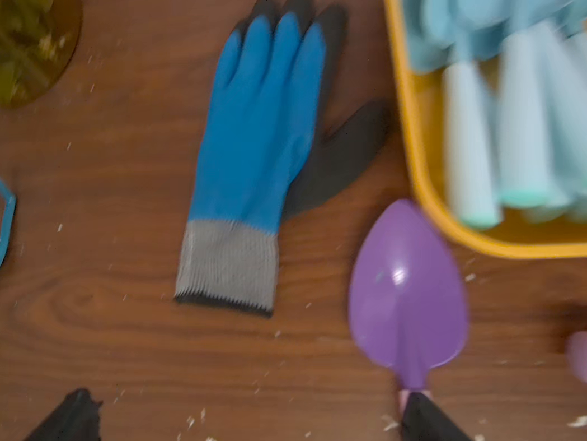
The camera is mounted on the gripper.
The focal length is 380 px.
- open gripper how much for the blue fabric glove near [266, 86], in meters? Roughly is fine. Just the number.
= 0.08
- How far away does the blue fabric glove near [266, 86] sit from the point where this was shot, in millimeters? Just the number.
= 286
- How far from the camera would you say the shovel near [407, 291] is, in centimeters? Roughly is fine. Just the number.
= 25
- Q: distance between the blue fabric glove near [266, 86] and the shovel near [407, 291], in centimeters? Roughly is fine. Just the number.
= 17
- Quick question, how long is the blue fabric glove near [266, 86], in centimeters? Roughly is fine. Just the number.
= 21
